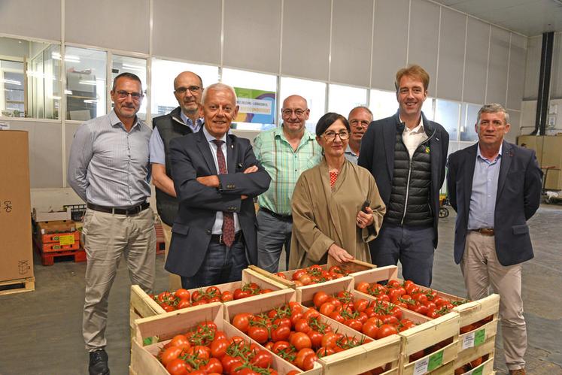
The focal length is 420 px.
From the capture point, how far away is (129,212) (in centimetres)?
256

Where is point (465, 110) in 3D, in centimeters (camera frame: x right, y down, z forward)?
(523, -218, 1187)

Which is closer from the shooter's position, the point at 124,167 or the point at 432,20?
the point at 124,167

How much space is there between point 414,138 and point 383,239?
2.09ft

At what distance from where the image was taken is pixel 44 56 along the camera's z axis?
5.73m

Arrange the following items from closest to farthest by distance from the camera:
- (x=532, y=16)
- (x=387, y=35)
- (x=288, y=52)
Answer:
(x=288, y=52), (x=387, y=35), (x=532, y=16)

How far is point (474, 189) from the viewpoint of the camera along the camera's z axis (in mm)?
2613

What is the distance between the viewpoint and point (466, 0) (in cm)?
1040

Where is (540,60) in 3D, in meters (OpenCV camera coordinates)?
(8.33, -4.08, 13.42)

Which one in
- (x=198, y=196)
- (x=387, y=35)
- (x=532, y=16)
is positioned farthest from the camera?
(x=532, y=16)

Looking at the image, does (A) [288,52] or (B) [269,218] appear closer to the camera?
(B) [269,218]

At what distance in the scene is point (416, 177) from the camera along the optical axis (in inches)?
97.6

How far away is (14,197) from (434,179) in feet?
12.3

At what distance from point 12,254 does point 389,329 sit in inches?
152

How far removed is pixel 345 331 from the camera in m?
1.55

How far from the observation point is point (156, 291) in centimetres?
414

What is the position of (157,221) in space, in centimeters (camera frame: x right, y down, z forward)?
(-182, 50, 616)

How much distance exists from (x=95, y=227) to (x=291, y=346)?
1564 millimetres

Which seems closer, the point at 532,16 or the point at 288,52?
the point at 288,52

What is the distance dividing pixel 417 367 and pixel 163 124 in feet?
6.52

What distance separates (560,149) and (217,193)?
1388 centimetres

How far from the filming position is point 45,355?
2.88 metres

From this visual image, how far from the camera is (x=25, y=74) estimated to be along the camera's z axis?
5.70 m
